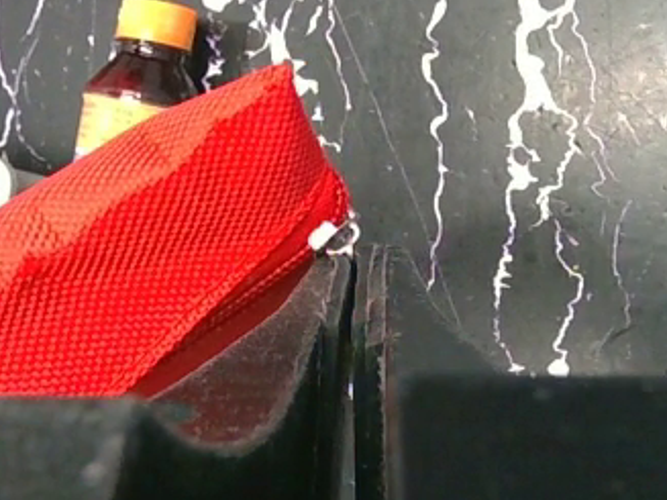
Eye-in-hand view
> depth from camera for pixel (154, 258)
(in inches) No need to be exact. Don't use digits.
five inches
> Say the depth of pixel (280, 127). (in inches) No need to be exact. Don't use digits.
five inches
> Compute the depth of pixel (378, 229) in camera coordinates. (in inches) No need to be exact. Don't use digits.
twelve inches
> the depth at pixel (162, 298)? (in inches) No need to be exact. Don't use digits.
five inches
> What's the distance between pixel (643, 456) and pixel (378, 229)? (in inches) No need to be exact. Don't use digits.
eleven inches
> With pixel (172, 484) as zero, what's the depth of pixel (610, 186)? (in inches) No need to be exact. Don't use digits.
nine inches
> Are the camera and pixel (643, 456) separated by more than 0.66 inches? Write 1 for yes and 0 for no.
1
